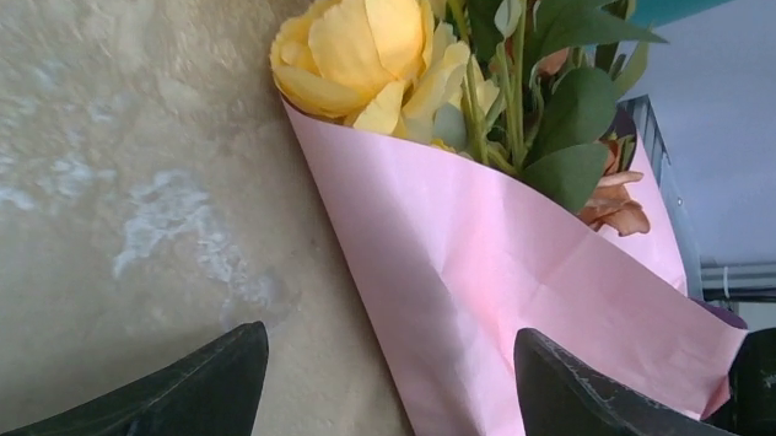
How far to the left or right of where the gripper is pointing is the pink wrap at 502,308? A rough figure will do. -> Right by 4 cm.
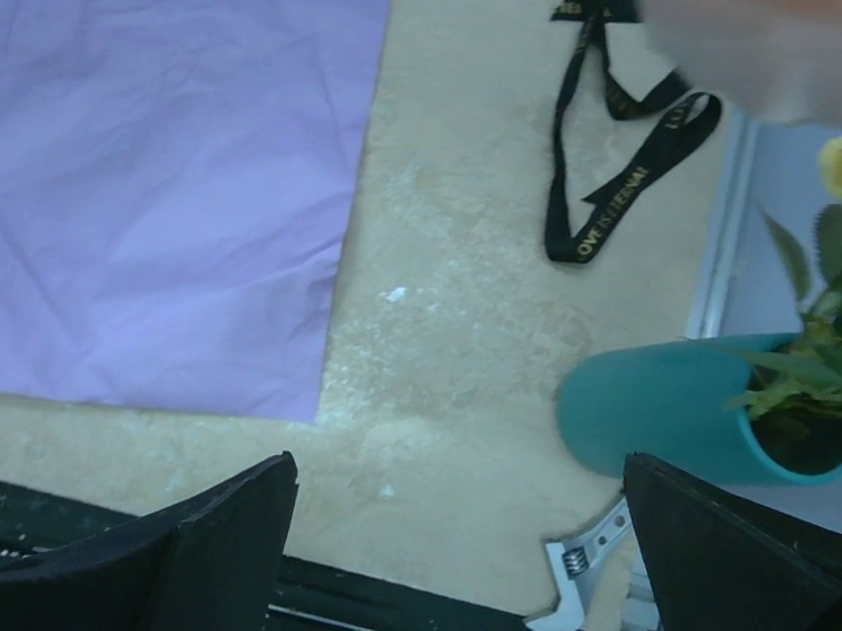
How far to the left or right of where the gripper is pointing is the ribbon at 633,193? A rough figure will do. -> Right by 15 cm.
